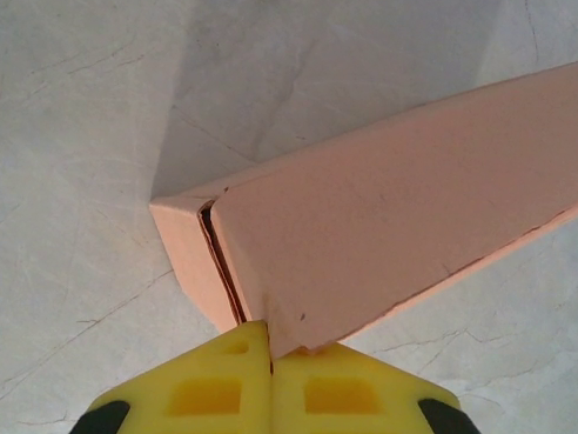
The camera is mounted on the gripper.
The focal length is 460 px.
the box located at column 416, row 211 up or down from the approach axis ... up
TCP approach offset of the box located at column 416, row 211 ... 1.8 cm
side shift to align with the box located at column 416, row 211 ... right: 3.1 cm
